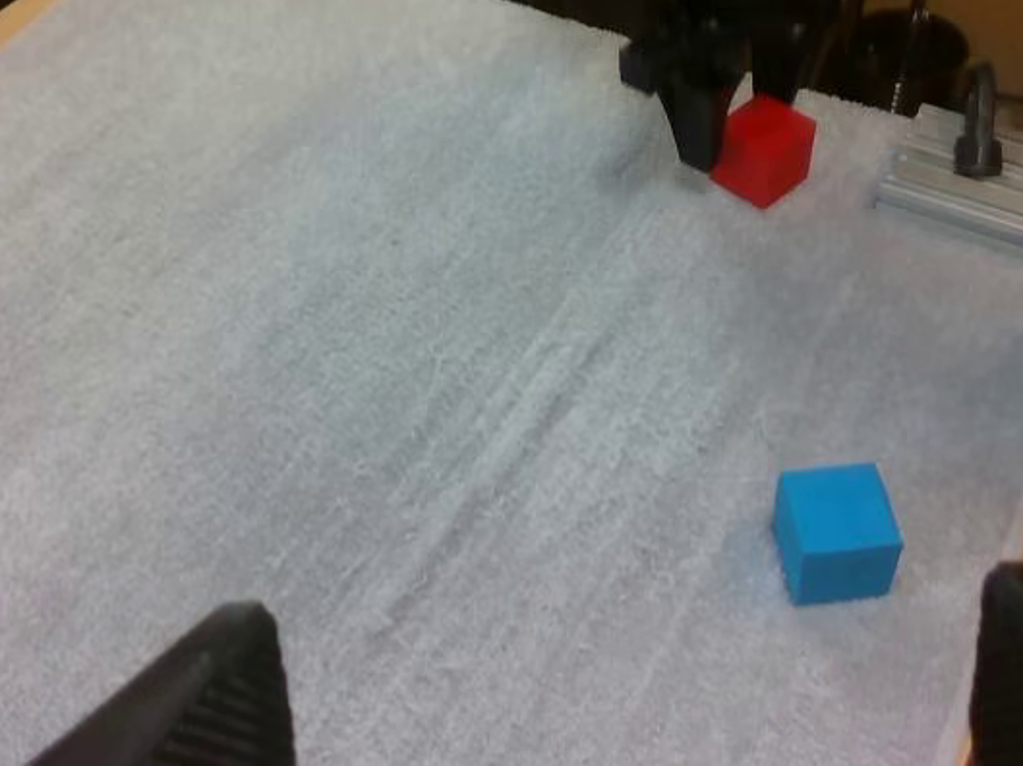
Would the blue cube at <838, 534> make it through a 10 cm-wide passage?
Yes
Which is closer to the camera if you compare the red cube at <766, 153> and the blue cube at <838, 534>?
The blue cube
